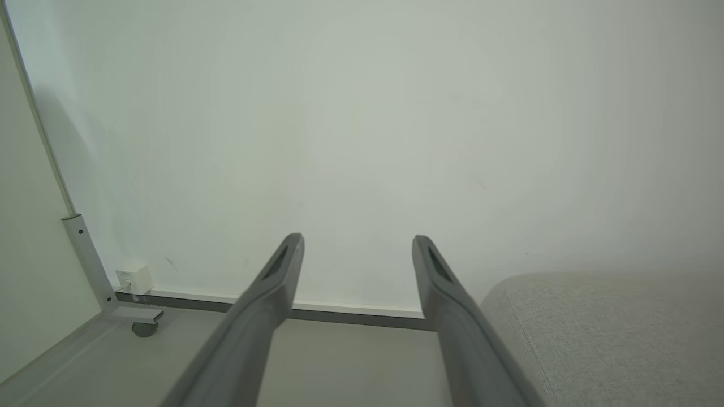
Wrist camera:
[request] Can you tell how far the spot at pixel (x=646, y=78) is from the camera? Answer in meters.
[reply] about 0.479 m
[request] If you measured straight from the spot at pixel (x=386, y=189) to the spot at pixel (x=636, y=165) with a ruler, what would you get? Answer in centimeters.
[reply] about 51.3 cm
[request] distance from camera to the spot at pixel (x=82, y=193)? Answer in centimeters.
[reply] about 83.1 cm
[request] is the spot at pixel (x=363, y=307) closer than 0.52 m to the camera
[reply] no
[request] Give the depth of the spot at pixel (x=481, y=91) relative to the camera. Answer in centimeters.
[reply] about 54.3 cm
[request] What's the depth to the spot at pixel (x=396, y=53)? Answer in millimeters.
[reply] about 545 mm
